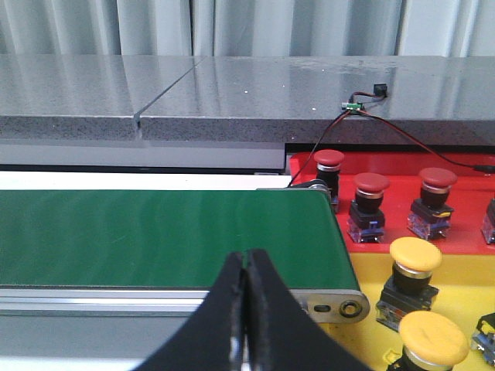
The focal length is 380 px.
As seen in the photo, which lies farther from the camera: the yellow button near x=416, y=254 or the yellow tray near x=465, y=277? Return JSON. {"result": "yellow tray"}
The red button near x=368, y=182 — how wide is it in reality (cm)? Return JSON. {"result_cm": 3.5}
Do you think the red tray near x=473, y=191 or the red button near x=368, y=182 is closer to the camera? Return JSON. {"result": "red button"}
